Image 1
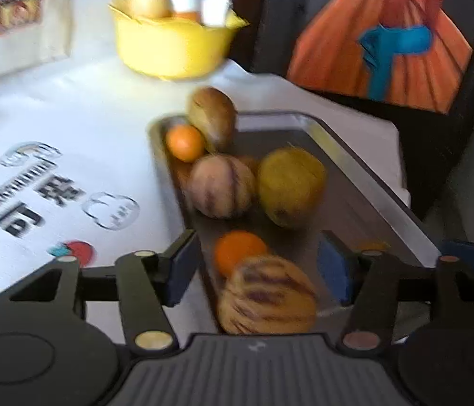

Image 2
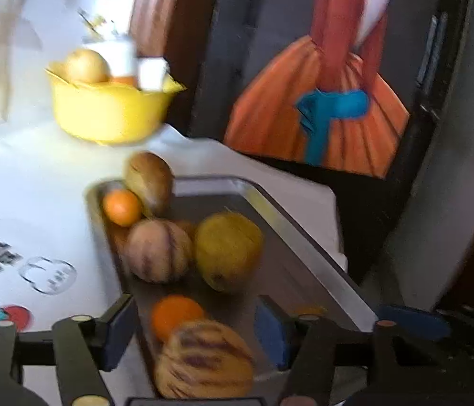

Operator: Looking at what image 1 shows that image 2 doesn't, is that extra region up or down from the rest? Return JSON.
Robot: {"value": "down"}
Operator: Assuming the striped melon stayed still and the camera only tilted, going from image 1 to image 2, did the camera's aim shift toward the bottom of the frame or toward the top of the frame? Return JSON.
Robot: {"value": "toward the top of the frame"}
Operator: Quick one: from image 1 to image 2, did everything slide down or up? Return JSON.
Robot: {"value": "down"}
